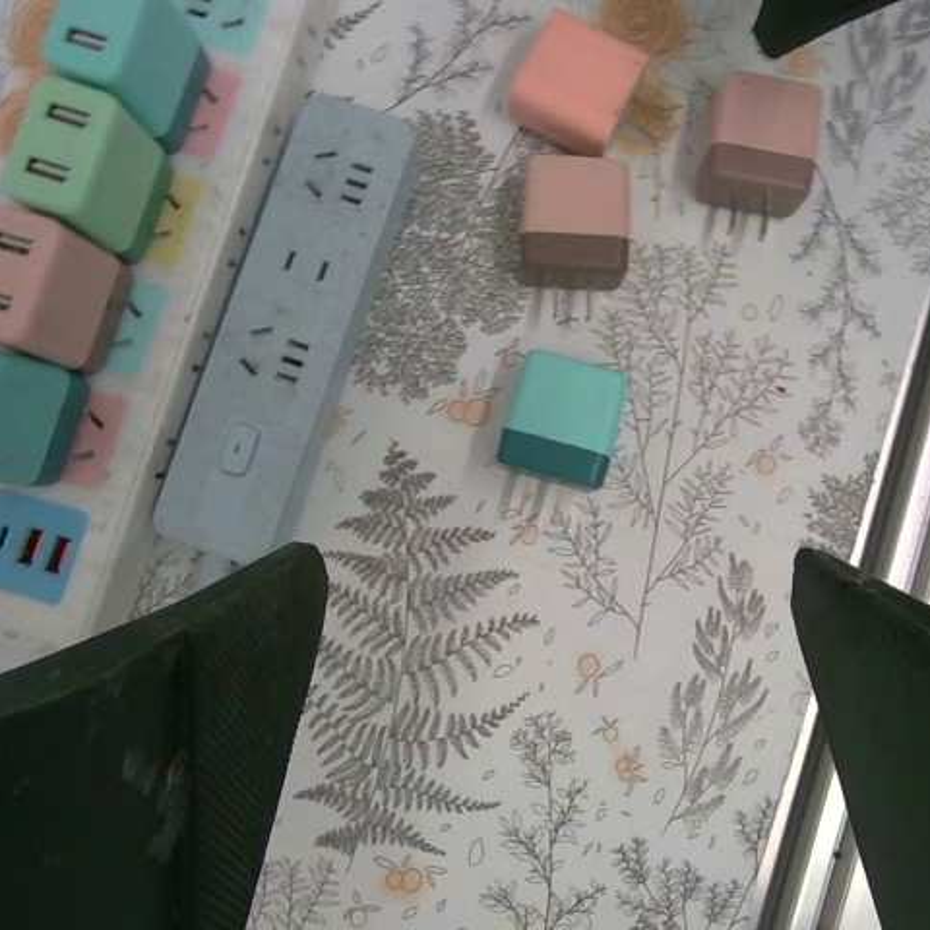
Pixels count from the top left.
Looking at the pale grey-blue power strip, how wide is it (millimeters)? No need to be exact.
47 mm
If you measured the pale grey-blue power strip with a tape, what would you get along its longest side (millimeters)? No need to be exact.
173 mm
distance camera the socket at column 33, row 533
Report lengths in millimeters. No need to be exact.
264 mm
Out of the teal charger at column 10, row 407 and the pale grey-blue power strip, which one is the farther away?
the pale grey-blue power strip
